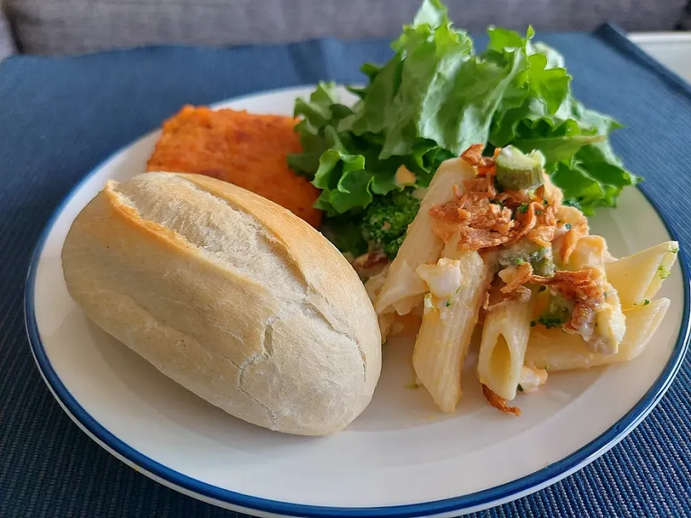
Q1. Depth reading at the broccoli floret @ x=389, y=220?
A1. Around 332 mm.

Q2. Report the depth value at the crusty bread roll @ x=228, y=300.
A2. About 256 mm from the camera.

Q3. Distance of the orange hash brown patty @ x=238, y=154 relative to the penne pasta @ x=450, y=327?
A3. Close to 129 mm.

